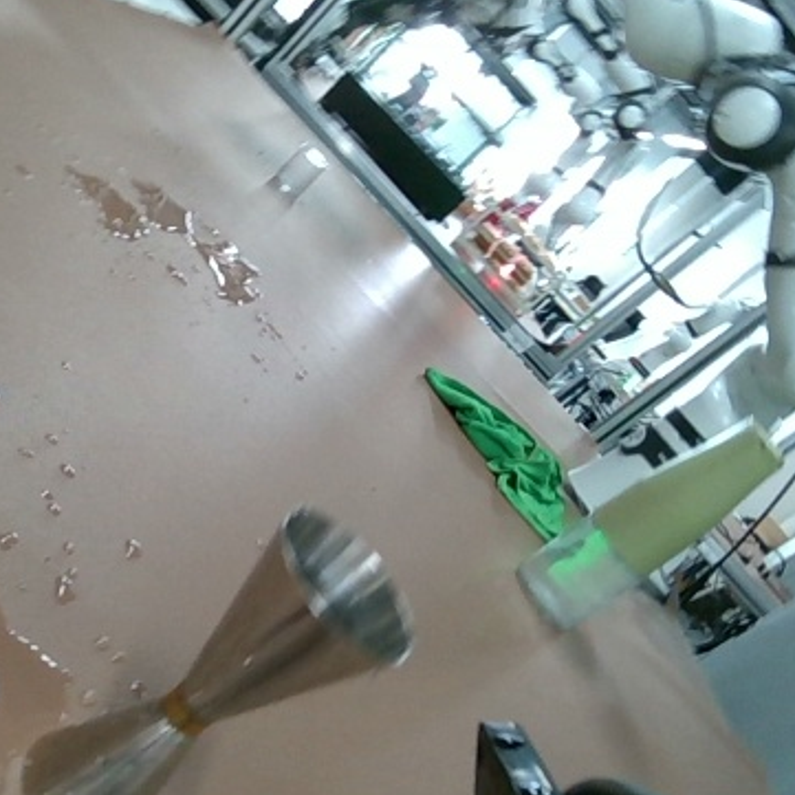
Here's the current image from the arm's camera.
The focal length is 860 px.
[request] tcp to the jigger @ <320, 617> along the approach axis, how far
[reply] 1.6 in
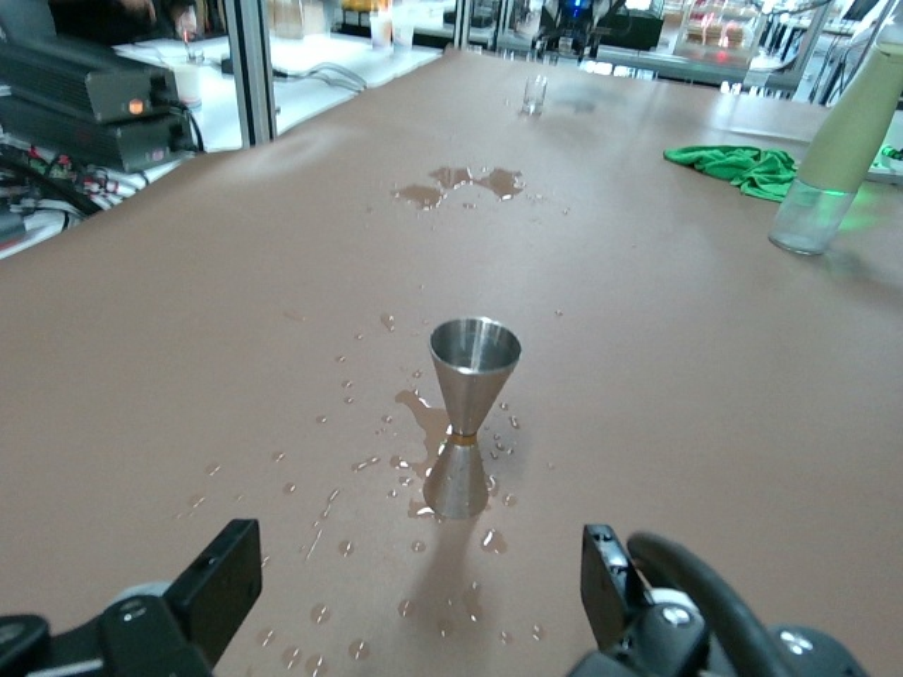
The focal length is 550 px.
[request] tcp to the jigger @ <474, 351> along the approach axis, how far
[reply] 5.2 in
